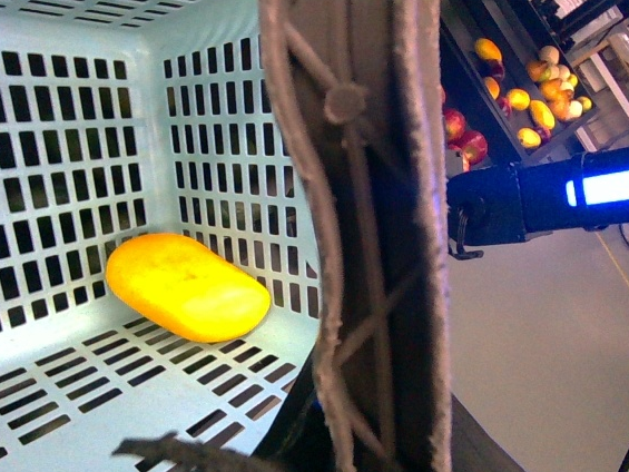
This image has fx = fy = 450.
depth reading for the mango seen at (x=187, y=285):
29.6 cm
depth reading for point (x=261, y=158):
28.5 cm
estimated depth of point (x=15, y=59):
26.0 cm
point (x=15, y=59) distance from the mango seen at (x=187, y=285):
16.6 cm
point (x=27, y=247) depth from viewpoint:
28.0 cm
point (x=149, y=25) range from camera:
29.6 cm
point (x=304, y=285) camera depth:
29.1 cm
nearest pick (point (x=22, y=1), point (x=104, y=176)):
point (x=22, y=1)
